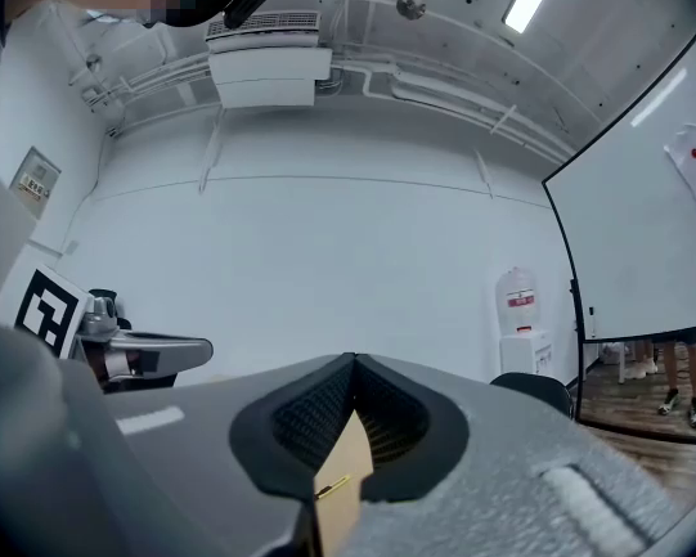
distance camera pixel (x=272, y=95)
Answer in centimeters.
approx. 111.2 centimeters
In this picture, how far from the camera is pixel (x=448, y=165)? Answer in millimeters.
approx. 1444 millimeters
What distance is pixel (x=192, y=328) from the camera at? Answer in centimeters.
approx. 100.8 centimeters
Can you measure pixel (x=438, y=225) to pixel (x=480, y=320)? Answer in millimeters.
approx. 746 millimeters
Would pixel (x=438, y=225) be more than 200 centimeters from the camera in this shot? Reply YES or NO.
NO
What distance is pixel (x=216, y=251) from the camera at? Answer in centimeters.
approx. 111.2 centimeters
